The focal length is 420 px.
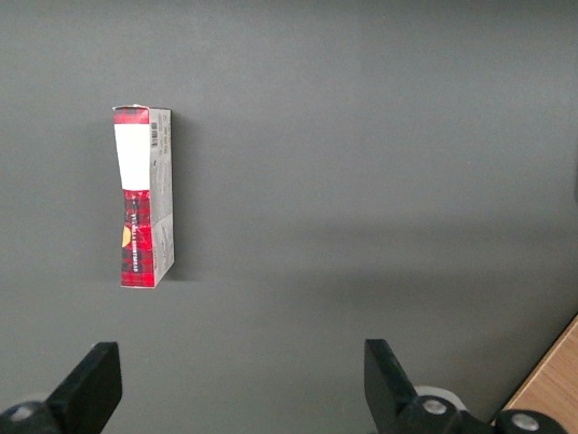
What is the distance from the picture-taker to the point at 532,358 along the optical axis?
0.619 metres

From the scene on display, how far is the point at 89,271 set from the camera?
55.4 centimetres

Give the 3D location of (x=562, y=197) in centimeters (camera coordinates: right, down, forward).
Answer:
(36.0, -2.7, 56.6)

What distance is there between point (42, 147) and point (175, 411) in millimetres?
415

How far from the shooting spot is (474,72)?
52.1 centimetres

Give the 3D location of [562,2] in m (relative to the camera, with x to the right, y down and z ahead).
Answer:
(0.326, -0.256, 0.510)

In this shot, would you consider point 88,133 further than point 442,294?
No

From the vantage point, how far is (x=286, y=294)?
0.579 meters

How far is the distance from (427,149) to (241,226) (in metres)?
0.259

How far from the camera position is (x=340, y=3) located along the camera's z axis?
0.495 m

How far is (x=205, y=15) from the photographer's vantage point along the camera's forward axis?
49.0 cm

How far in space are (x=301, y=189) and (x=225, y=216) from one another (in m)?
0.106

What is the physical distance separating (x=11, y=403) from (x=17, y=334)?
161mm

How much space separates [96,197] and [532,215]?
574mm

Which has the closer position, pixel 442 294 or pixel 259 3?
pixel 259 3

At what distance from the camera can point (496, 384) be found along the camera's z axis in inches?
24.72

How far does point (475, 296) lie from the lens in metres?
0.593

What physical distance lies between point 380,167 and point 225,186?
0.201m

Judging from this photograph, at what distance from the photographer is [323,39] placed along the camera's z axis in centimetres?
50.3

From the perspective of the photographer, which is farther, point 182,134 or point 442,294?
point 442,294

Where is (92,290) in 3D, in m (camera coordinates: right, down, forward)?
(-0.269, 0.101, 0.561)
